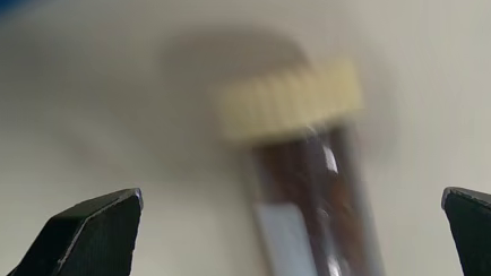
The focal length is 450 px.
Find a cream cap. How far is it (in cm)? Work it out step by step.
Location: (281, 105)
Opposite edges: (221, 118), (360, 88)
Size in pixels = √((360 - 221)² + (118 - 88)²) = 142 px
Physical size ≈ 3.5 cm
Depth = focal length × physical size / size in pixels = 450 × 3.5 / 142 = 11.1 cm
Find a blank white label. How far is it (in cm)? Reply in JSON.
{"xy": [281, 220], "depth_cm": 11.3}
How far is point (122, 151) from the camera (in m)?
0.119
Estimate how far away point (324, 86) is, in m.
0.106
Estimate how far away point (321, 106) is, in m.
0.106
